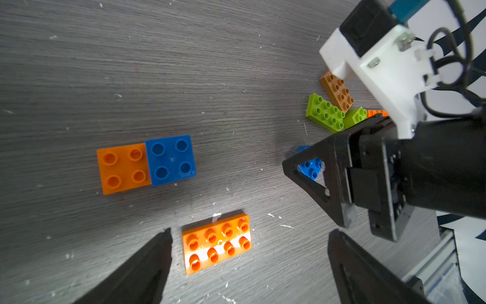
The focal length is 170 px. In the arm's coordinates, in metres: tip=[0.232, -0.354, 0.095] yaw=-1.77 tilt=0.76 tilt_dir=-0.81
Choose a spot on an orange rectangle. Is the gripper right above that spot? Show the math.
Orange rectangle: at (217, 243)
Going straight down, the gripper lands at: (206, 212)
Gap right in the image ≈ 0.008 m
Gap up in the image ≈ -0.025 m
Image right, in the arm's axes = (cos(yaw), sin(yaw)) = (cos(-1.77), sin(-1.77)) = (-0.198, -0.980)
Image up, in the arm's axes = (-sin(yaw), cos(yaw)) = (0.980, -0.198)
Move = gap right · image right + gap up · image up = 0.008 · (-0.198, -0.980) + (-0.025) · (0.980, -0.198) = (-0.026, -0.003) m
Goal = tip + move = (0.232, -0.354) + (-0.026, -0.003) = (0.206, -0.357) m
Distance to move = √((-0.026)² + (-0.003)²) = 0.026 m
Lined up (within 0.02 m)? 0.026 ≥ 0.02, so no
